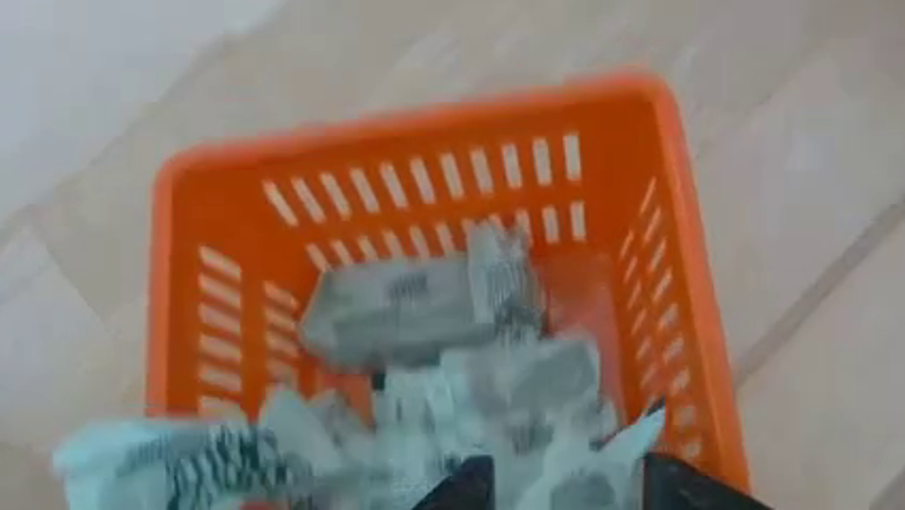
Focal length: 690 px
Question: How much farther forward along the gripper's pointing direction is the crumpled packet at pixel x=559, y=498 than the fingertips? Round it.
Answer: Moving straight along its axis, the tool tip reaches the level of the crumpled packet at pixel x=559, y=498 after 0.03 m.

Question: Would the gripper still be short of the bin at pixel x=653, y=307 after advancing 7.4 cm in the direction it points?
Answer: no

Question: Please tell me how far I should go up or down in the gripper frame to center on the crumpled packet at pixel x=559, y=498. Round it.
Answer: The up/down move of the end effector in its own frame that lines it up with the crumpled packet at pixel x=559, y=498 is 0.02 m down.

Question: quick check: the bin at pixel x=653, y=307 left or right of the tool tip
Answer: To grasp the bin at pixel x=653, y=307, the jaws have to slide right.

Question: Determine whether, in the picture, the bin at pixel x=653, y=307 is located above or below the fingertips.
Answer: In the picture, the bin at pixel x=653, y=307 is above the fingertips.

